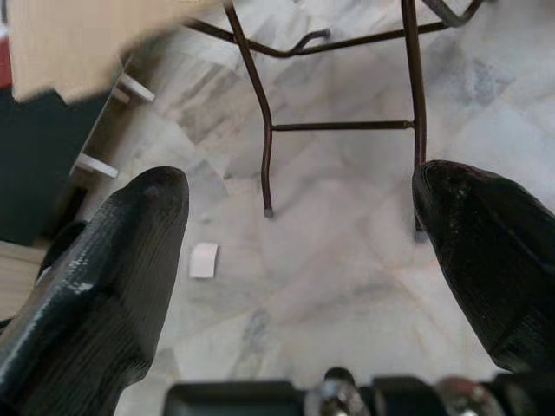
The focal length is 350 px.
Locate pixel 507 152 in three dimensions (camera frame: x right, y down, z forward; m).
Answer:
(0.457, -0.109, 0.692)

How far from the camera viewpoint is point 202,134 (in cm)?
131.7

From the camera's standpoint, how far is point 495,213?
0.222ft

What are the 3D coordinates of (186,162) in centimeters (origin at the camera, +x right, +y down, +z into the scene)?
(-33.7, -16.9, 131.2)

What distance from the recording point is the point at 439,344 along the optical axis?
25.18 inches

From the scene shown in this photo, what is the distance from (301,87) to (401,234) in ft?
1.888

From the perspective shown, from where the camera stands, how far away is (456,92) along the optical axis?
2.620 ft

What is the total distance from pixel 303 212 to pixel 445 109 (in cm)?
41.1

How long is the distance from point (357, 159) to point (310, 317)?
0.397 meters

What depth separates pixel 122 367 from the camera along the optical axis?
6.2 cm

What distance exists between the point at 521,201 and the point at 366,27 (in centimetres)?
109.7

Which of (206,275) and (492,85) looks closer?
(492,85)

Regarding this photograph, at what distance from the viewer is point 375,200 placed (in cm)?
81.4

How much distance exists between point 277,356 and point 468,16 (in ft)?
2.901

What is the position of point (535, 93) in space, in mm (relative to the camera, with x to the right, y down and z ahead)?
(524, -233, 708)

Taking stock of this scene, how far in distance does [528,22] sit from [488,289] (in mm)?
977

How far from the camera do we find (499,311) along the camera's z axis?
67 millimetres

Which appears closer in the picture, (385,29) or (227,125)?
(385,29)

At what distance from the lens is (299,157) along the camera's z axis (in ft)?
3.230

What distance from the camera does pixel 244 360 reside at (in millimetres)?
860

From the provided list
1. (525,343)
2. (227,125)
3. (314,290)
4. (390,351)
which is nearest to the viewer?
(525,343)

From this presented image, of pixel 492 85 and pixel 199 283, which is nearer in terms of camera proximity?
pixel 492 85

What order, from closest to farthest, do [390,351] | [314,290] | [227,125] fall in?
[390,351]
[314,290]
[227,125]
